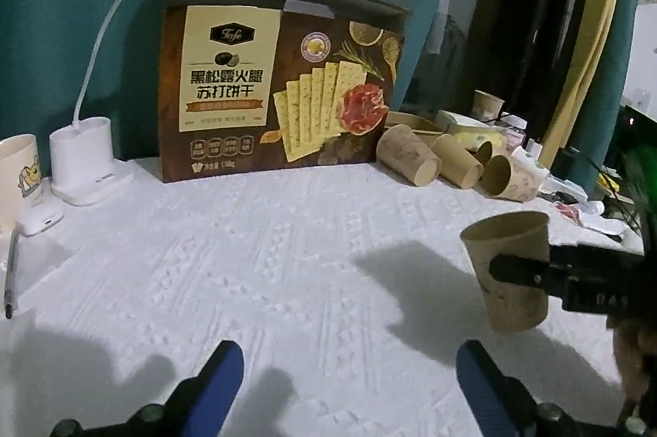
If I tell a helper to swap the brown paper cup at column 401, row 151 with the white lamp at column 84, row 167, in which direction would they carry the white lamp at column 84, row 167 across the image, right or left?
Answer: Right.
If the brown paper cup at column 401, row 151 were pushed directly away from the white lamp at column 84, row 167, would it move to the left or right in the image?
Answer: Right.
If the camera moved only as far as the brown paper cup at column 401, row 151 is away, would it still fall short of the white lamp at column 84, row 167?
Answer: No.
